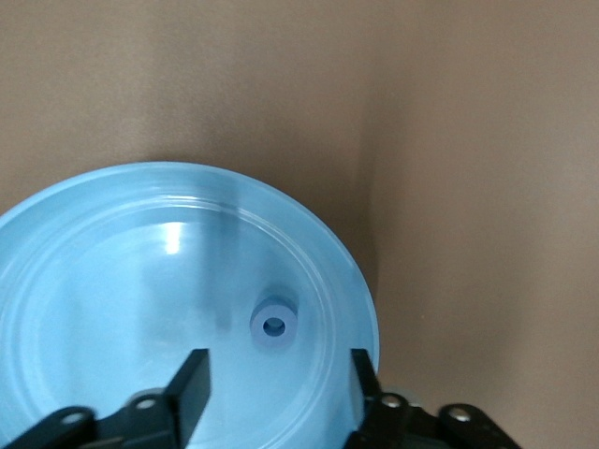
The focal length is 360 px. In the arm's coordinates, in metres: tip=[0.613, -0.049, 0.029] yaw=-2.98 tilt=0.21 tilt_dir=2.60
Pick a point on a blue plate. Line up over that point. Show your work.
Blue plate: at (136, 266)
Where the gripper would land: (274, 335)
Offset right in the picture ≈ -0.065 m
Offset up in the picture ≈ 0.042 m
Picture right, in the arm's axes = (cos(yaw), sin(yaw)) = (cos(-2.98), sin(-2.98)) = (-0.987, -0.161)
Picture up, in the arm's axes = (-sin(yaw), cos(yaw)) = (0.161, -0.987)
Move = offset right · picture right + offset up · picture up = -0.065 · (-0.987, -0.161) + 0.042 · (0.161, -0.987) = (0.071, -0.031) m
New position = tip + move = (0.613, -0.049) + (0.071, -0.031) = (0.684, -0.080) m
Distance to move = √(0.071² + (-0.031)²) = 0.077 m
Lined up before the move (within 0.02 m)? 0.077 ≥ 0.02, so no
